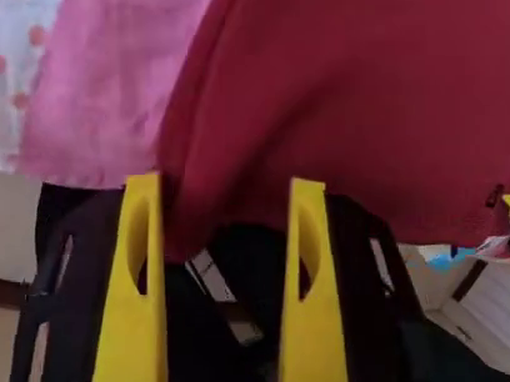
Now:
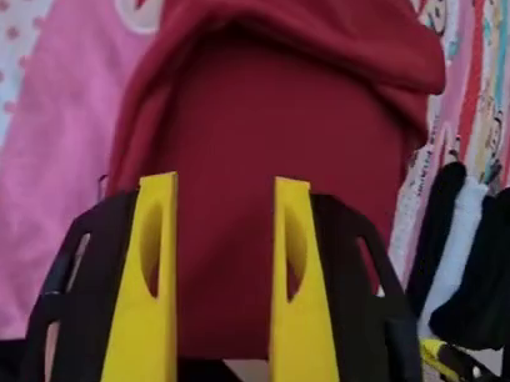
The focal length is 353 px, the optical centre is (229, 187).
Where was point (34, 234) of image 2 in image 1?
out of view
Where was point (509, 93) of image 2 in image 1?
out of view
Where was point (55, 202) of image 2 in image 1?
out of view
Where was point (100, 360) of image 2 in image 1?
on the gripper
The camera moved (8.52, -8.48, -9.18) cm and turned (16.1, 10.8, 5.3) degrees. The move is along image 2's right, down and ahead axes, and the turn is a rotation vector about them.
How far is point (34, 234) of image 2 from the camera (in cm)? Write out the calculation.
In image 1: out of view, so can't triangulate
Estimated depth ≈ 22.4 cm
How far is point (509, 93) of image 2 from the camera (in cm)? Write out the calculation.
In image 1: out of view, so can't triangulate
Estimated depth ≈ 104.4 cm
